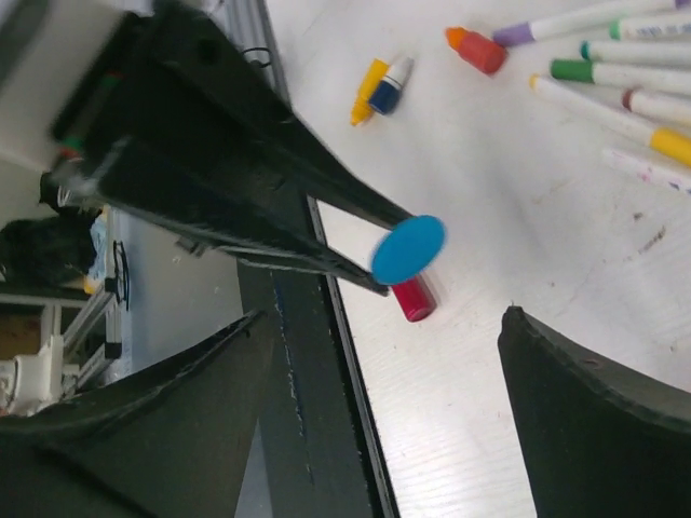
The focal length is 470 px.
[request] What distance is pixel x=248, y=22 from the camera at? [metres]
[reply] around 0.649 m
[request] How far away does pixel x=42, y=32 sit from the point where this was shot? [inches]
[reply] around 5.5 in
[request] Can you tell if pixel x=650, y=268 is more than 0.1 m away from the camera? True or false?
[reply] true
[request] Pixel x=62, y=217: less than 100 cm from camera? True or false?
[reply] false
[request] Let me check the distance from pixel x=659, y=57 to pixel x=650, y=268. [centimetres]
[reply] around 11.5 cm
